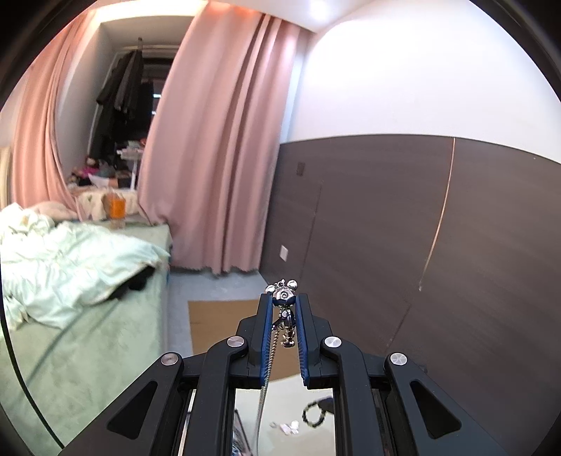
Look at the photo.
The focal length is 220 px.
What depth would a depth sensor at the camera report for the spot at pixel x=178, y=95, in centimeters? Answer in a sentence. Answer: Seen from the camera, the spot at pixel x=178, y=95 lies at a depth of 112 cm.
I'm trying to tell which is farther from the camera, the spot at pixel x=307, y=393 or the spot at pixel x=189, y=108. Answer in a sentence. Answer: For the spot at pixel x=307, y=393 versus the spot at pixel x=189, y=108, the deeper object is the spot at pixel x=189, y=108.
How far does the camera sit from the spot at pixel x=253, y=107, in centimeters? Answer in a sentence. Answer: The range from the camera to the spot at pixel x=253, y=107 is 135 cm.
